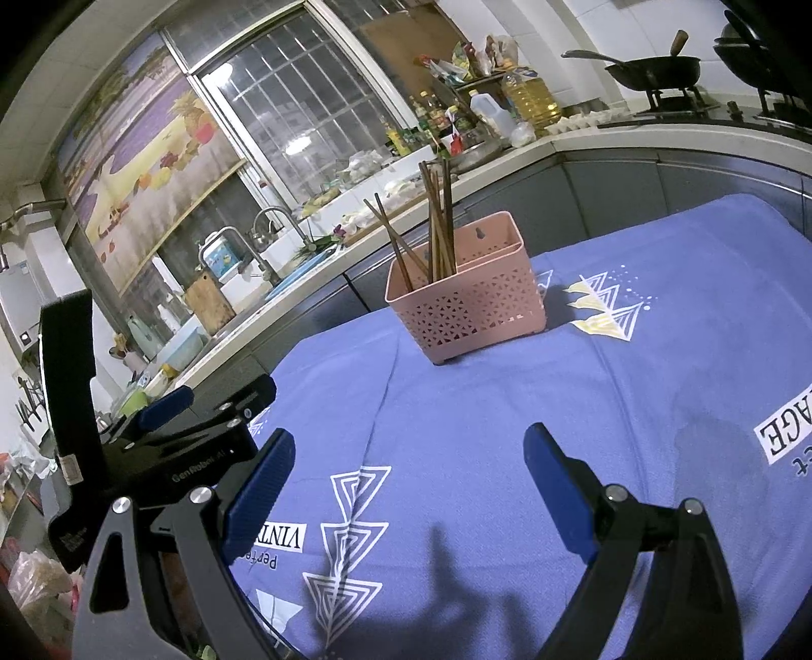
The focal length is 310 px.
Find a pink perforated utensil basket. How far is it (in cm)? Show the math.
Position in the image: (488, 303)
Edge pixels: (396, 314), (531, 268)
Apparent size = sqrt((531 - 396)**2 + (314 - 268)**2) = 143 px
True size ~ 15.6 cm
Distance = focal length * true size / apparent size = 310 * 15.6 / 143 = 33.8 cm
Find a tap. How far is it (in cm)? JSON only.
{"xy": [269, 273], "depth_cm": 112.5}
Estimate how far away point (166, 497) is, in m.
0.09
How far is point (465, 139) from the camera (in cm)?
102.5
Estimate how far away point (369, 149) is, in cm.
131.0
